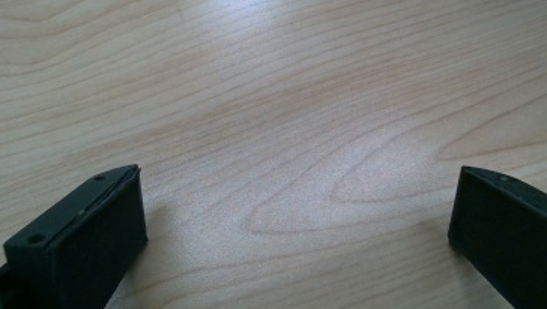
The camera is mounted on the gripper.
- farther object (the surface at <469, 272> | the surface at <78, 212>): the surface at <469, 272>
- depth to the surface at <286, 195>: 103 mm
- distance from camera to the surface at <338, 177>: 106 mm
